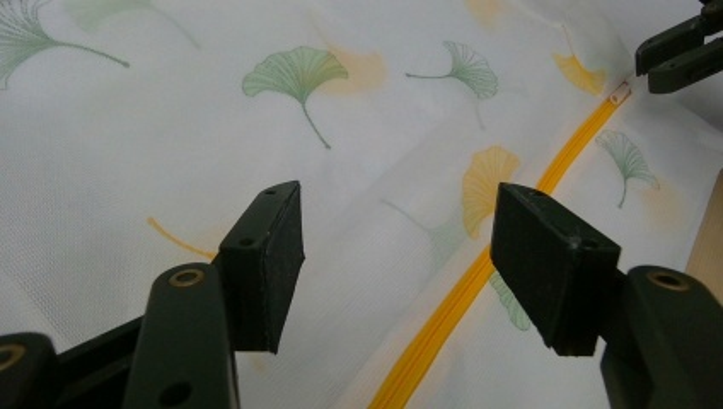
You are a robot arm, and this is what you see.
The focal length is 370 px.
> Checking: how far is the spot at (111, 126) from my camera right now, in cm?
15.8 cm
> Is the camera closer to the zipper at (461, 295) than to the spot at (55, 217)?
No
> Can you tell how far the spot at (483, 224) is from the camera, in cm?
19.4 cm
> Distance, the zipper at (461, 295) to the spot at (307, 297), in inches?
2.9 in
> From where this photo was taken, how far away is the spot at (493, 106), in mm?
229 mm
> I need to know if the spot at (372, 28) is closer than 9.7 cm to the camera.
No
